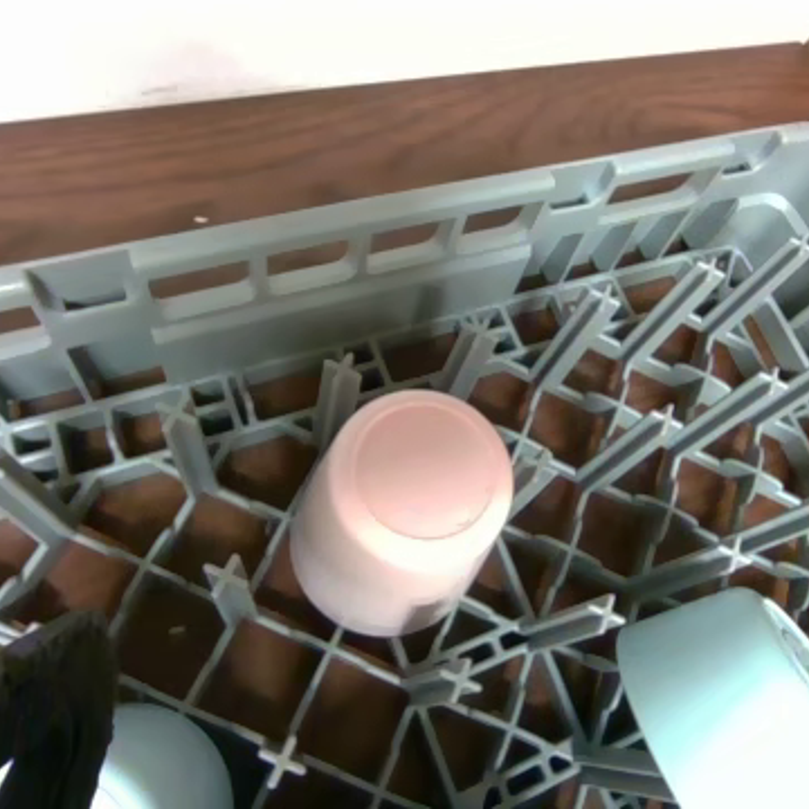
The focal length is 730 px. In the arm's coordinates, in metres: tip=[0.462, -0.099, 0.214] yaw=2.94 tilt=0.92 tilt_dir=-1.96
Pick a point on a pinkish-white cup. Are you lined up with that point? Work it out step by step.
Pinkish-white cup: at (401, 506)
Going straight down, the gripper lands at: (363, 732)
Gap right in the picture ≈ -0.001 m
Gap up in the picture ≈ 0.057 m
Picture right, in the arm's axes = (cos(yaw), sin(yaw)) = (cos(2.94), sin(2.94)) = (-0.980, 0.200)
Picture up, in the arm's axes = (-sin(yaw), cos(yaw)) = (-0.200, -0.980)
Move = gap right × picture right + gap up × picture up = -0.001 × (-0.980, 0.200) + 0.057 × (-0.200, -0.980) = (-0.010, -0.056) m
Target = tip + move = (0.462, -0.099) + (-0.010, -0.056) = (0.452, -0.155) m
Distance to move = √((-0.010)² + (-0.056)²) = 0.057 m
Lined up (within 0.02 m)? 0.057 ≥ 0.02, so no
